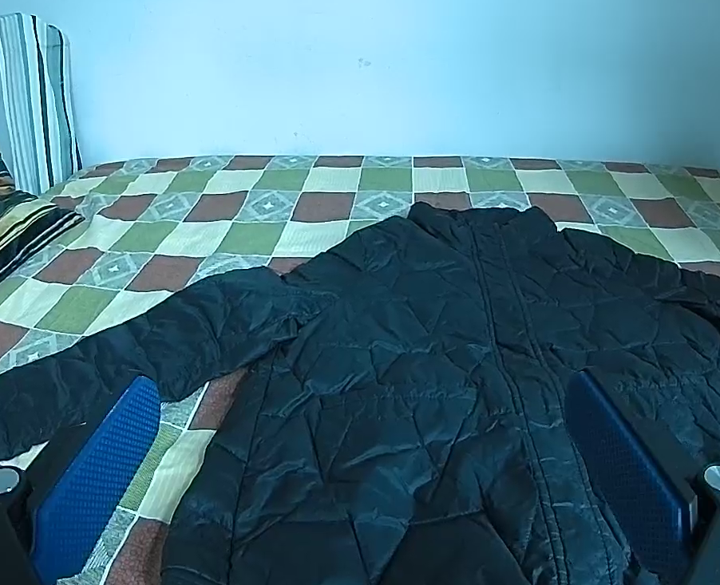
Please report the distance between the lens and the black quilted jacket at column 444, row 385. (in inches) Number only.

16.8

